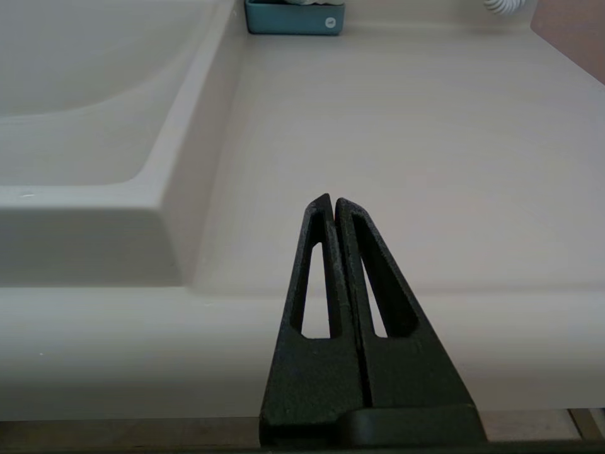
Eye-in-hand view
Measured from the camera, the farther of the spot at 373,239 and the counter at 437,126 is the counter at 437,126.
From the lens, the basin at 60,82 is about 45.4 cm away.
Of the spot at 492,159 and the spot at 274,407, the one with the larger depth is the spot at 492,159.
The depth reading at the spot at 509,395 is 22.6 cm.
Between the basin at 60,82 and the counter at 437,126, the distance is 41.0 cm.
